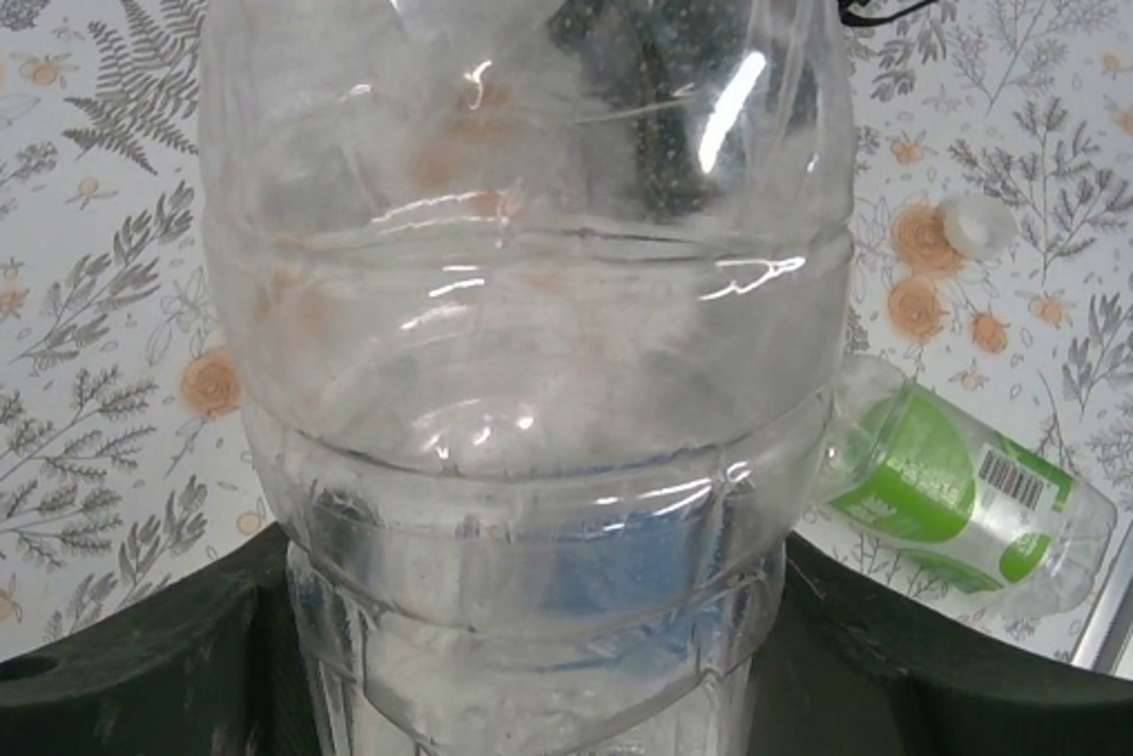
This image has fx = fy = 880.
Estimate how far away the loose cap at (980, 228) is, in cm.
46.0
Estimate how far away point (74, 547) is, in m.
0.352
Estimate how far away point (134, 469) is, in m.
0.364
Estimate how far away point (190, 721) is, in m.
0.081
